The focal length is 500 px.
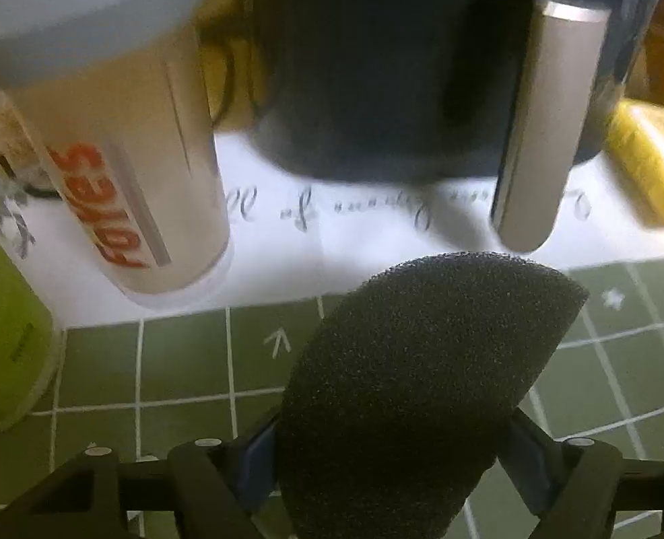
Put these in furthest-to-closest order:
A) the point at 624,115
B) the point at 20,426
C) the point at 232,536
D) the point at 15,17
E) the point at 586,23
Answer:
the point at 624,115
the point at 20,426
the point at 586,23
the point at 15,17
the point at 232,536

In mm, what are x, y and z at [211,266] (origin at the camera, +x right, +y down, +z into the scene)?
(-63, -2, 257)

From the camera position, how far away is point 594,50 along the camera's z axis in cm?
17.1

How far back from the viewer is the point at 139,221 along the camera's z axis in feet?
0.67

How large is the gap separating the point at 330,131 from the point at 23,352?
0.20 metres

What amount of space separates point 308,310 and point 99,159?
0.427 feet

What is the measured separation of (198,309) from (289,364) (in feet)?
0.20

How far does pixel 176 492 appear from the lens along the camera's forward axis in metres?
0.08

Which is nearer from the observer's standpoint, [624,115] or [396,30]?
[396,30]

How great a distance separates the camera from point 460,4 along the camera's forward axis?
7.87 inches

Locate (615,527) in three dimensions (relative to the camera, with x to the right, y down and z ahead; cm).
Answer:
(12.6, 11.7, 17.8)

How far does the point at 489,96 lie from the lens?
0.800 feet

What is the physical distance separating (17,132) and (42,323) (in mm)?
141

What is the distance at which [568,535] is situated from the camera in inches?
2.35

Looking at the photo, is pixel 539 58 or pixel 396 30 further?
pixel 396 30

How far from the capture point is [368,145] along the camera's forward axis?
0.28 meters

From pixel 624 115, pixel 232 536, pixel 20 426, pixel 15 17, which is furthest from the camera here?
pixel 624 115

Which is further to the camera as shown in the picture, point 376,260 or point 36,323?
point 376,260

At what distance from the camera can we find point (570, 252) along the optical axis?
0.918ft

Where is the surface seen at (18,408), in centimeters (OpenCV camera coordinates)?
(-16.1, 6.5, 21.0)

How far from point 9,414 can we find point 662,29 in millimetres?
498

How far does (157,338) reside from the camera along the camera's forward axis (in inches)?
9.68

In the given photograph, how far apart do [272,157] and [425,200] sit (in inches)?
4.03
